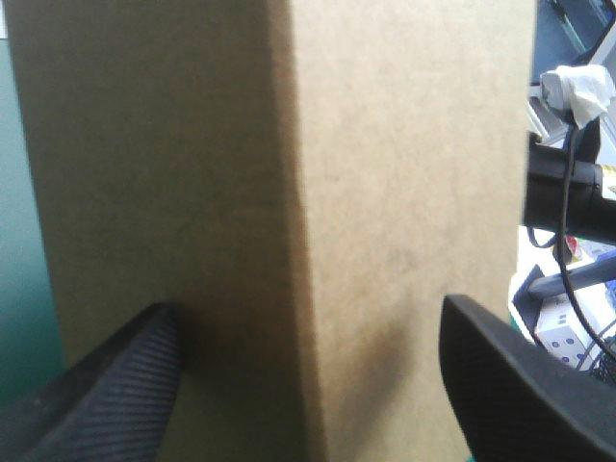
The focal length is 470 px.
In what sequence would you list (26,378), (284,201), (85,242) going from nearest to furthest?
(284,201), (85,242), (26,378)

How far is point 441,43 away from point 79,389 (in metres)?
0.125

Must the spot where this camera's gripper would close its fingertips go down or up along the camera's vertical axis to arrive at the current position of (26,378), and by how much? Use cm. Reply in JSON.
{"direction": "down", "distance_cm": 8.9}

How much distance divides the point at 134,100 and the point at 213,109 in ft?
0.083

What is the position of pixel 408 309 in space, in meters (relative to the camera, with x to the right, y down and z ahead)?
(0.030, 0.029, 0.138)

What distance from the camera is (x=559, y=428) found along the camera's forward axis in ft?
0.222

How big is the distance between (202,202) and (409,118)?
60 millimetres

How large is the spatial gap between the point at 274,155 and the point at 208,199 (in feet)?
0.071

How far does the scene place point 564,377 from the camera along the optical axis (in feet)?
0.258

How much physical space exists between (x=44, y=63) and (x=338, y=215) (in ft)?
0.303

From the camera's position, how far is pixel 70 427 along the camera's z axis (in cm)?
6.9

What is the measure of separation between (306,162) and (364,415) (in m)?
0.069

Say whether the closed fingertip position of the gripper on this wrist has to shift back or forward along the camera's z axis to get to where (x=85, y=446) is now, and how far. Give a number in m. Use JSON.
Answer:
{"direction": "back", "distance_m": 0.047}

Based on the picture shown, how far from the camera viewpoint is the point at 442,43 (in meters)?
0.140

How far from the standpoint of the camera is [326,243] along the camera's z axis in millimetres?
103

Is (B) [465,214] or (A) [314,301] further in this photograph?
(B) [465,214]

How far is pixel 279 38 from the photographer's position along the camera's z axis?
0.089 meters

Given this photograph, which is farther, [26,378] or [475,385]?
[26,378]

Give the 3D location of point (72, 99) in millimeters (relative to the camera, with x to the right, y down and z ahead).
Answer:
(-61, -29, 127)

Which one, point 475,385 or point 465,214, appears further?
point 465,214

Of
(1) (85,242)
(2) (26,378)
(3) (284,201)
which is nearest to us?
(3) (284,201)

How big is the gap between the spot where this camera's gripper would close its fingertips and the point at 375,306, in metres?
0.018

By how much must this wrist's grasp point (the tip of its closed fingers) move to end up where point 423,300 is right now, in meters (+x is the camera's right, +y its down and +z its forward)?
(0.035, -0.003, 0.025)

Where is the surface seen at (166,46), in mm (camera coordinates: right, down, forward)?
(-30, -35, 105)

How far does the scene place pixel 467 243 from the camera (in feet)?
0.568

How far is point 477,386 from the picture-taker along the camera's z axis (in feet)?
0.320

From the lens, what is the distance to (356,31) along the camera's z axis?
105 mm
